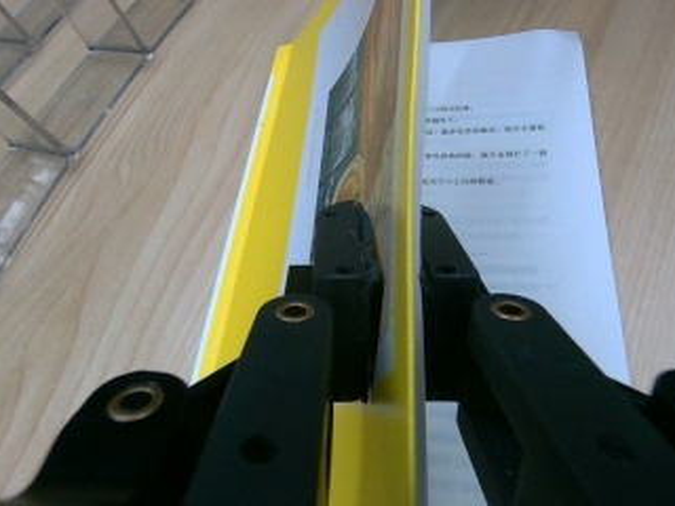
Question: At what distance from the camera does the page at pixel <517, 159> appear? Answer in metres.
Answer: It's about 0.196 metres away.

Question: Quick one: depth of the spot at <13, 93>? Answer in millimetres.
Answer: Depth: 291 millimetres.

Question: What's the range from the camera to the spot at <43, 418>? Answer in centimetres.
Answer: Approximately 18.6 centimetres.

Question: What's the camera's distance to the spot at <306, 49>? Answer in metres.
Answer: About 0.250 metres.

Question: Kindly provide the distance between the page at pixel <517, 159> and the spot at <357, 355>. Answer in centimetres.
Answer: The distance is about 14.6 centimetres.

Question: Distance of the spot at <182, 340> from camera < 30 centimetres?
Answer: Yes

